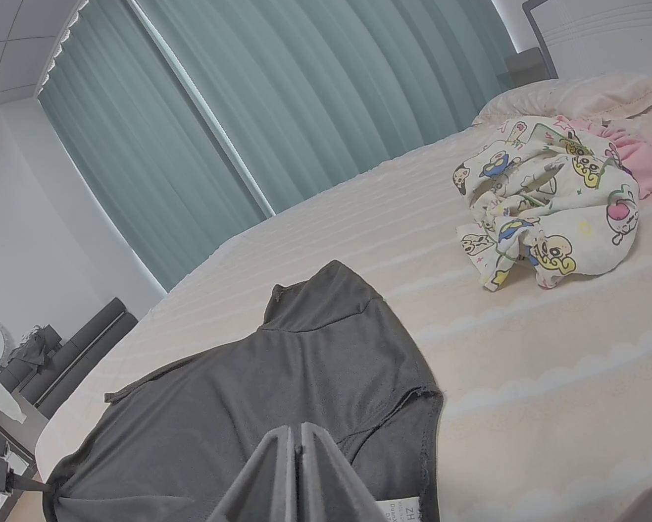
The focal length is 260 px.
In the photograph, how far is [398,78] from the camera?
1.26 meters

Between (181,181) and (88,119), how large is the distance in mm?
1145

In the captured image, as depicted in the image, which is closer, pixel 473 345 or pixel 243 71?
pixel 473 345

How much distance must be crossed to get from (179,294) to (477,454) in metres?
1.06

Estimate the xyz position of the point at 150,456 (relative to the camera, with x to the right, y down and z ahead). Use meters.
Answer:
(-0.207, 0.232, 0.208)

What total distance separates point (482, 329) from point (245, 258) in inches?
30.92

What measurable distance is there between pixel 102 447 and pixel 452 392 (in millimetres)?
485

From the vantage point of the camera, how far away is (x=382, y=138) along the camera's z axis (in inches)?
56.38

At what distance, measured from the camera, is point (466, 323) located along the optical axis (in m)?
0.21

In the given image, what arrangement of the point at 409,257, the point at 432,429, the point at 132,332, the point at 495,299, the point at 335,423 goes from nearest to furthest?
the point at 432,429
the point at 335,423
the point at 495,299
the point at 409,257
the point at 132,332

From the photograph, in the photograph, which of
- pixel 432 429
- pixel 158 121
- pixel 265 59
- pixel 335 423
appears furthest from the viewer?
pixel 158 121

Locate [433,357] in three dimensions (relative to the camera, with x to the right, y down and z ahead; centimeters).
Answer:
(9.2, 7.8, 20.0)

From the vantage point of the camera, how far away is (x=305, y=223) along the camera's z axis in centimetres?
86.3

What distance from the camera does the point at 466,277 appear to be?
10.45 inches

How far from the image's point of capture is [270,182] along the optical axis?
1666 millimetres

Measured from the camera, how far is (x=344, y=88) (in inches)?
52.33

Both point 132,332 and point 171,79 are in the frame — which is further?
point 171,79

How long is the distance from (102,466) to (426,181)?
33.88 inches

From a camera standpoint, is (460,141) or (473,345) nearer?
(473,345)

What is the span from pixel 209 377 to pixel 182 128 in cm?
185.2

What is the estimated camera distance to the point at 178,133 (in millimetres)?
1564

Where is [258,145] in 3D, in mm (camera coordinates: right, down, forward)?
(-414, -745, 1558)

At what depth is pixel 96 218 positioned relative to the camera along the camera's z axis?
1885mm
